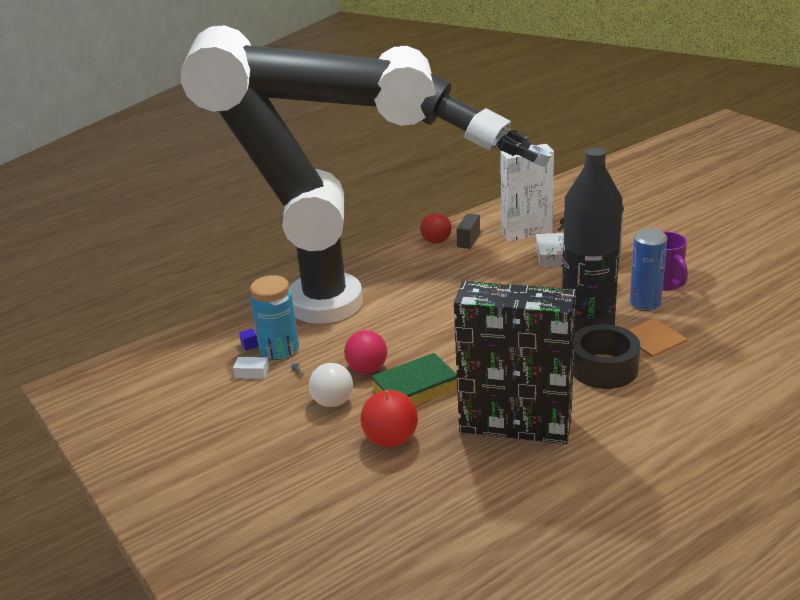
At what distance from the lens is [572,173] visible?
2119mm

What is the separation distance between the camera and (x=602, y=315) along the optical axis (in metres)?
1.560

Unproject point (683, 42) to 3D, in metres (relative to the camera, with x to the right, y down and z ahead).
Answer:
(1.392, -1.264, 4.755)

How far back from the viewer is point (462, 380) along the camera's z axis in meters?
1.352

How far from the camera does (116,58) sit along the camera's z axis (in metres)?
4.517

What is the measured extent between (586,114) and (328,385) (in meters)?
3.049

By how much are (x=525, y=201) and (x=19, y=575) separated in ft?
4.502

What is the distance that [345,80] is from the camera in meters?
1.539

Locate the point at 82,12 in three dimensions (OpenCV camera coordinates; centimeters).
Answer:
(-140.9, -127.6, 429.7)

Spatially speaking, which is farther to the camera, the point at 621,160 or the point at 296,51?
the point at 621,160

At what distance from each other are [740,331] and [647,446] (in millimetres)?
339

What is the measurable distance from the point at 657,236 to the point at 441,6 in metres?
4.138

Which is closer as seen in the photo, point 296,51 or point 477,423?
point 477,423

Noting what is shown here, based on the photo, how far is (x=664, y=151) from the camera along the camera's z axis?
218.5 centimetres

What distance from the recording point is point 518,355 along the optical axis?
130.6 centimetres

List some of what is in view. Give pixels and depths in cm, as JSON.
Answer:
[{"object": "block", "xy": [248, 339], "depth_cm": 161.0}, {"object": "box", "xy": [550, 249], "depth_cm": 178.4}]

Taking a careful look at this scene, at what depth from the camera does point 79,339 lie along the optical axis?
2935 mm

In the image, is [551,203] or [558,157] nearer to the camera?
[551,203]
